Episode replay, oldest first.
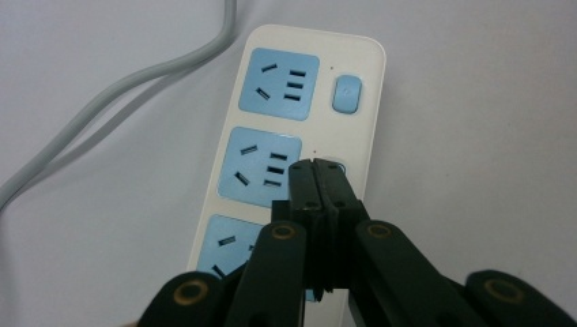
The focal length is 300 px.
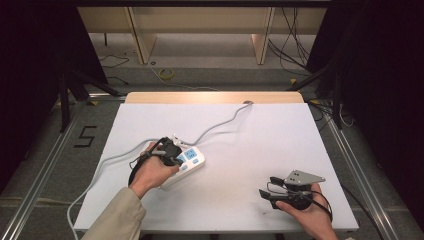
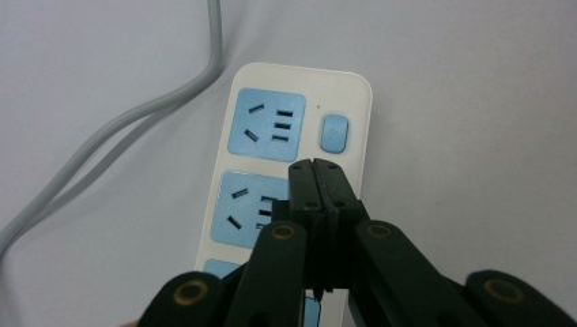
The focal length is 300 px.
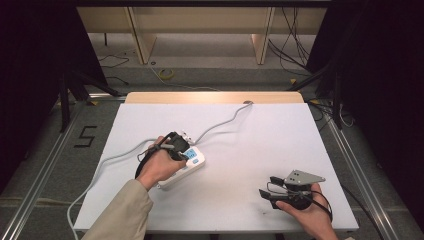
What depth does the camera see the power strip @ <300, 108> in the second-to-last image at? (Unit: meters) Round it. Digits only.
0.14
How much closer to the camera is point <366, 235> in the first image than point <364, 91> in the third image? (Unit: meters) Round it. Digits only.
0.07
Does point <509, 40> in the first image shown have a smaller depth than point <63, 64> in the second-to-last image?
yep
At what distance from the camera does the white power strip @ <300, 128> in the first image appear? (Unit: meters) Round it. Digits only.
0.14
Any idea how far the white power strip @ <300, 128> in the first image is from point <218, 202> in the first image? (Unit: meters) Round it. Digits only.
0.05
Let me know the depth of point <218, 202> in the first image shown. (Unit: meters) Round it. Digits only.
0.13
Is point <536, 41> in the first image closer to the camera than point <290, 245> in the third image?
nope
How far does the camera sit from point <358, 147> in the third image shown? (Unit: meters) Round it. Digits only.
0.14
